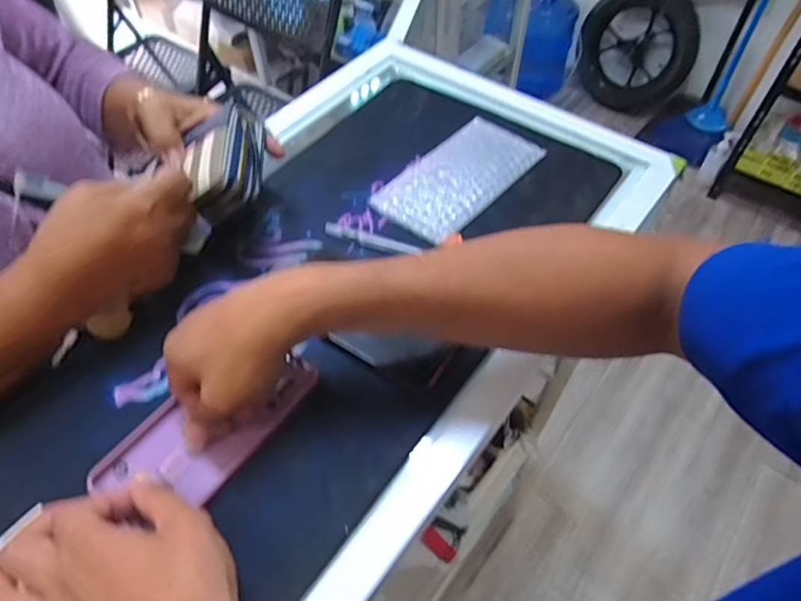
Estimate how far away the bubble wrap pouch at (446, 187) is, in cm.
53.3
